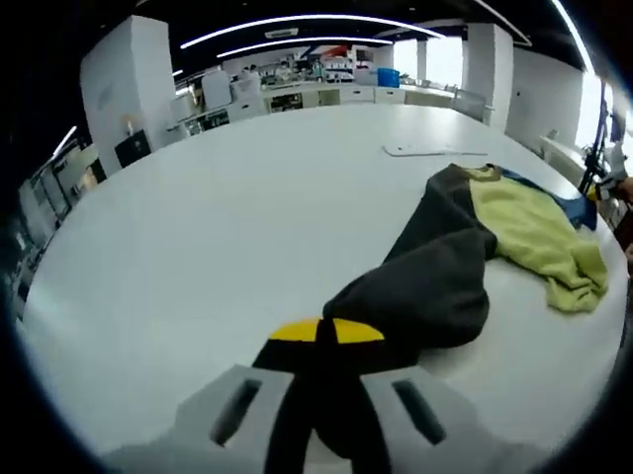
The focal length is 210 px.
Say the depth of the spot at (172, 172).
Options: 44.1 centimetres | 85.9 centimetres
44.1 centimetres
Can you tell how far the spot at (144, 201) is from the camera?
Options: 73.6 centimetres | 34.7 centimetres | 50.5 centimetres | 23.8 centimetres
34.7 centimetres
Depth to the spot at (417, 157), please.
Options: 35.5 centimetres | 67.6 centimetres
35.5 centimetres
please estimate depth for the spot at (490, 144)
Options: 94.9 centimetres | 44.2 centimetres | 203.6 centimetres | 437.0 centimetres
44.2 centimetres
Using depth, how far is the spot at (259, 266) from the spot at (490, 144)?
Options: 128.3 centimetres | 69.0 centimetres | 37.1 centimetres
69.0 centimetres
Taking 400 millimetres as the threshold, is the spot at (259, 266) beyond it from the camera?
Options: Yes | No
No
